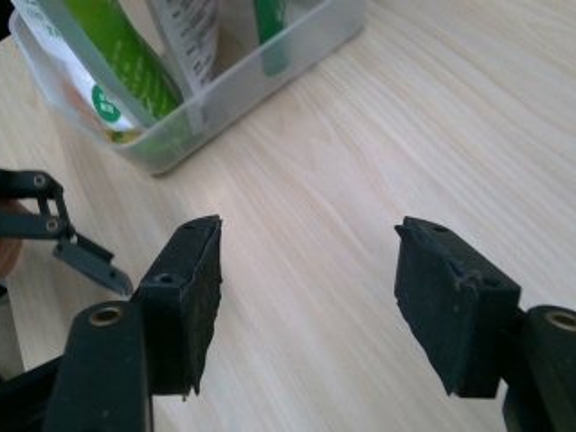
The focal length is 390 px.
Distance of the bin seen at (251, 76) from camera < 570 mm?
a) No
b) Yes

b

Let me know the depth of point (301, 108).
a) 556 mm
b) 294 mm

b

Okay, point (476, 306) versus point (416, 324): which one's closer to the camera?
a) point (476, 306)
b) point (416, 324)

a

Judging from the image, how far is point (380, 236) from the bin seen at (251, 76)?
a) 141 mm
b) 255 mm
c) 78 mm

a

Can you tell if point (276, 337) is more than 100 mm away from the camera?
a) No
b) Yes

b

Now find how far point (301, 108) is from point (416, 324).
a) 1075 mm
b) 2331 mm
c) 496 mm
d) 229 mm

d

